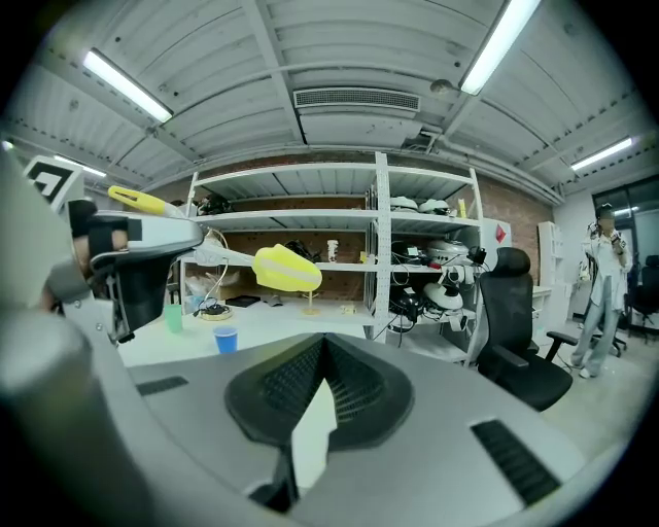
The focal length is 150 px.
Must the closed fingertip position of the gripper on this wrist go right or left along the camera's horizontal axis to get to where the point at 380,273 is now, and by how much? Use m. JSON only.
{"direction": "right", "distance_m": 0.422}

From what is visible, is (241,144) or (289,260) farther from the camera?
(241,144)

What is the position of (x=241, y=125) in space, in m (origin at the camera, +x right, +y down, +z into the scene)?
(-1.239, -1.916, 1.641)

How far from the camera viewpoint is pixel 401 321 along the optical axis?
115.2cm

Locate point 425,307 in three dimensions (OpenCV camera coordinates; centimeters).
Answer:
(90.6, 45.2, 126.9)

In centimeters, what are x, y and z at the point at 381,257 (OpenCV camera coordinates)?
(42.4, -0.6, 119.4)

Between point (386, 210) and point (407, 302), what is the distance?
0.81m

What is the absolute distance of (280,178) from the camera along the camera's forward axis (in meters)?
1.49

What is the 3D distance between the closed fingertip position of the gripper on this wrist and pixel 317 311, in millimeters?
1346

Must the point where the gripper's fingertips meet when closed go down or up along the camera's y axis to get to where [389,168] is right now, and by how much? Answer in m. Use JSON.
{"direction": "up", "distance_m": 0.855}

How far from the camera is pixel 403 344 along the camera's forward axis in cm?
147.7

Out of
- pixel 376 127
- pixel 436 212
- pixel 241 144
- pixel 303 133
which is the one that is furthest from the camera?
pixel 241 144

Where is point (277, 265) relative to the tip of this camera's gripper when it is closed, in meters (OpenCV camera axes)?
(-0.053, -0.045, 0.072)

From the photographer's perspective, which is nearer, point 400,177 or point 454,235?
point 400,177

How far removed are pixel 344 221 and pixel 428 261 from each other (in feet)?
2.84

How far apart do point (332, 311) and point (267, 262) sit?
4.327 ft

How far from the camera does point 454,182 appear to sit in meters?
1.23

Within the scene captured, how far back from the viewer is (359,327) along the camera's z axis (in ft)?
2.16

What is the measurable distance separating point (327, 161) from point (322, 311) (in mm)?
1930

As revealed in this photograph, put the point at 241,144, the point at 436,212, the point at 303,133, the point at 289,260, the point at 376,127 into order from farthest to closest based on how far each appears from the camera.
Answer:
the point at 241,144, the point at 303,133, the point at 376,127, the point at 436,212, the point at 289,260

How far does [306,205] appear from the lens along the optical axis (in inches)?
76.41

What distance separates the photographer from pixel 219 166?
2076mm

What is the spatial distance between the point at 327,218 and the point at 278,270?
52.94 inches

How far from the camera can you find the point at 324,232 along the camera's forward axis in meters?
1.91

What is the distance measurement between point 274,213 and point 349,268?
0.78 meters

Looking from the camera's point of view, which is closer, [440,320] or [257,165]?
[440,320]

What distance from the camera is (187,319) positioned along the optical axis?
1.759 ft
